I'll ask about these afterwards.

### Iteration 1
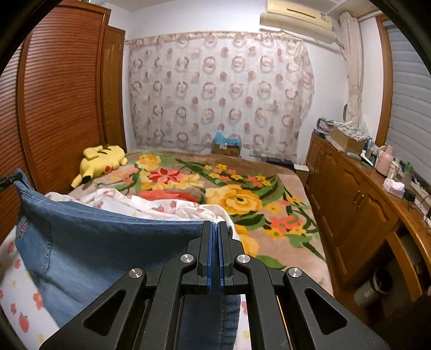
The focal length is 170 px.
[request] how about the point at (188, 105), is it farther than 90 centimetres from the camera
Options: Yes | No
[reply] Yes
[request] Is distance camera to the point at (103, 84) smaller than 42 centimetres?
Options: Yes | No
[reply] No
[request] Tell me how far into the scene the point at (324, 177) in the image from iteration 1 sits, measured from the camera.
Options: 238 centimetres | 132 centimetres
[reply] 132 centimetres

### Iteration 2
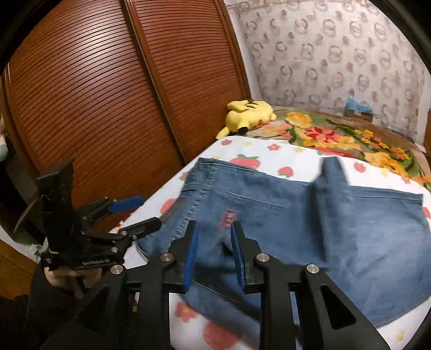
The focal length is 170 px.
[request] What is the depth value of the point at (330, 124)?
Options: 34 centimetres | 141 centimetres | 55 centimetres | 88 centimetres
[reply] 88 centimetres
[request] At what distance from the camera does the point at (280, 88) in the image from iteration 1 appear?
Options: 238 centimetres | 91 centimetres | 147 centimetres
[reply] 147 centimetres
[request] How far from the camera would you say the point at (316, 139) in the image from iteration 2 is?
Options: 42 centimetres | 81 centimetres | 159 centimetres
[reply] 81 centimetres
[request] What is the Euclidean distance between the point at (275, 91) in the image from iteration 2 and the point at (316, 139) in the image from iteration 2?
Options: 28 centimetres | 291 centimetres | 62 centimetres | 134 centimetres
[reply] 134 centimetres
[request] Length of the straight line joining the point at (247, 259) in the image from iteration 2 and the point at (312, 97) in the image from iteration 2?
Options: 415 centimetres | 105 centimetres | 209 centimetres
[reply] 209 centimetres
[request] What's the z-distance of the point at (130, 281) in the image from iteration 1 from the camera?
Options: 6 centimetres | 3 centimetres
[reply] 6 centimetres
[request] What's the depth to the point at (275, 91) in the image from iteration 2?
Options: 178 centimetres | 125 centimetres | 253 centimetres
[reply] 178 centimetres
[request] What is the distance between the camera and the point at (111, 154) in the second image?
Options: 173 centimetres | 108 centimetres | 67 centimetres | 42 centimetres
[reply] 67 centimetres
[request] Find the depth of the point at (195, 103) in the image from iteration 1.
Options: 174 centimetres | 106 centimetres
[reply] 174 centimetres
